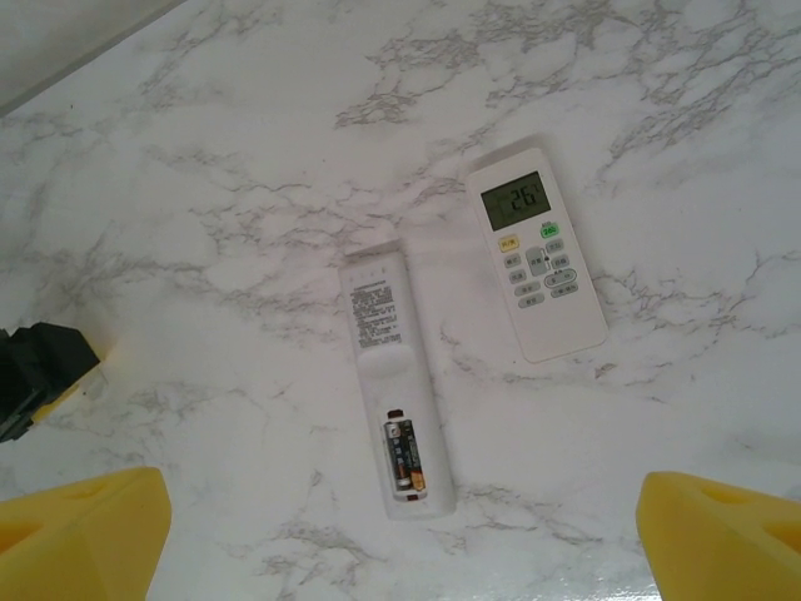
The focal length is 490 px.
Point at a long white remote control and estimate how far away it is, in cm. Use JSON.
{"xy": [396, 398], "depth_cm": 33.4}
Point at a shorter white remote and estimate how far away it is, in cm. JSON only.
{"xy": [538, 267], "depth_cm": 30.5}
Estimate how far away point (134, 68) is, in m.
0.455
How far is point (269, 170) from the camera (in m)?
0.398
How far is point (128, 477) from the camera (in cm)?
8.4
